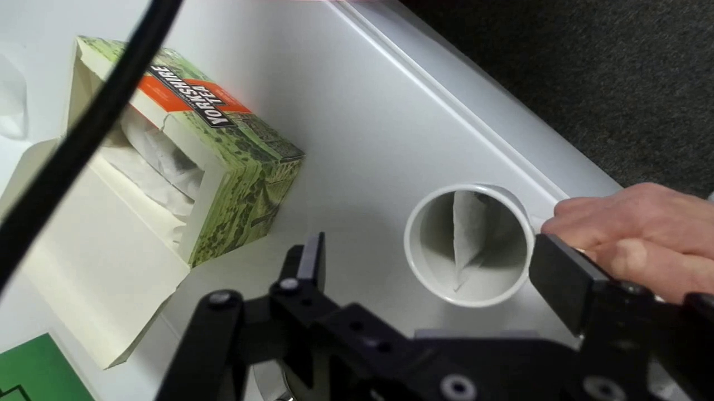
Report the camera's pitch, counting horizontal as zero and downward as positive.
approx. 59 deg
